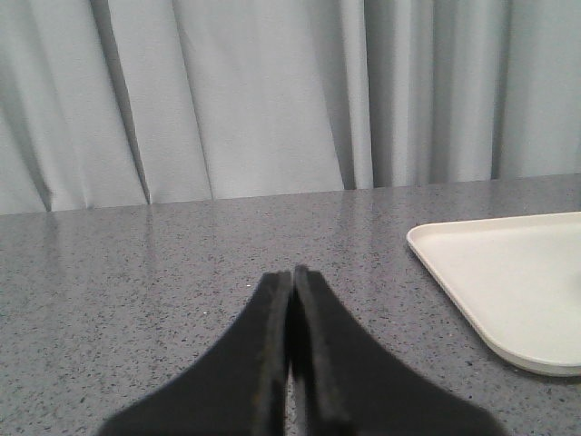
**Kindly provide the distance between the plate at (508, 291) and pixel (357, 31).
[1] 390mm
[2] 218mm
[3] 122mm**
[1]

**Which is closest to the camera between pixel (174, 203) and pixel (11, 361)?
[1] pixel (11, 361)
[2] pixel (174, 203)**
[1]

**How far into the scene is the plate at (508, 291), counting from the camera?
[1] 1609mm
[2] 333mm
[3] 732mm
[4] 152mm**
[2]

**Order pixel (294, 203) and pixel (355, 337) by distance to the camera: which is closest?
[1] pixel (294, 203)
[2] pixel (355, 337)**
[2]

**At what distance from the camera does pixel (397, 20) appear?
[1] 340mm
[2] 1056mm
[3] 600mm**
[3]

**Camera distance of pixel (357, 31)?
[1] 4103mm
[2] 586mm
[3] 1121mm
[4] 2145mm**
[2]

